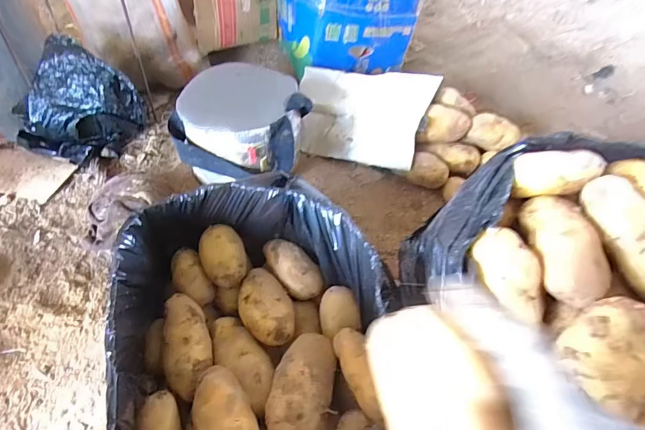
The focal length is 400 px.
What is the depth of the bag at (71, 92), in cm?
91.0
